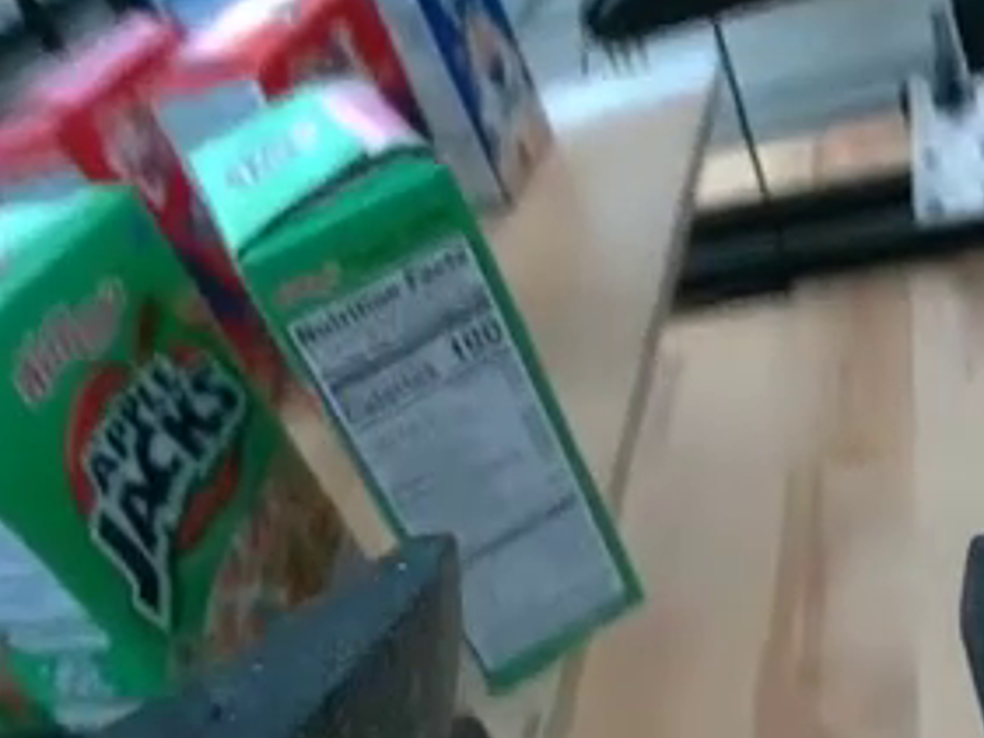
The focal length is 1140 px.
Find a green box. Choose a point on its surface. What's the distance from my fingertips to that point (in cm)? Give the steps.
Where the fingertips would meet: at (717, 583), depth ~ 11.0 cm
Green box: at (327, 194), depth ~ 19.7 cm
Forward = object depth - fingertip depth = 19.7 - 11.0 = 8.7 cm
Right of the fingertips ~ -6.0 cm
Down from the fingertips ~ -5.2 cm
Distance = sqrt(forward**2 + right**2 + down**2) = sqrt(8.7**2 + (-6.0)**2 + (-5.2)**2) = 11.8 cm
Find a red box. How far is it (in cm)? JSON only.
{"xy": [302, 29], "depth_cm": 31.6}
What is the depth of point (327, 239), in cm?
19.3
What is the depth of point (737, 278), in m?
0.63
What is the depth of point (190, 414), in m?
0.26
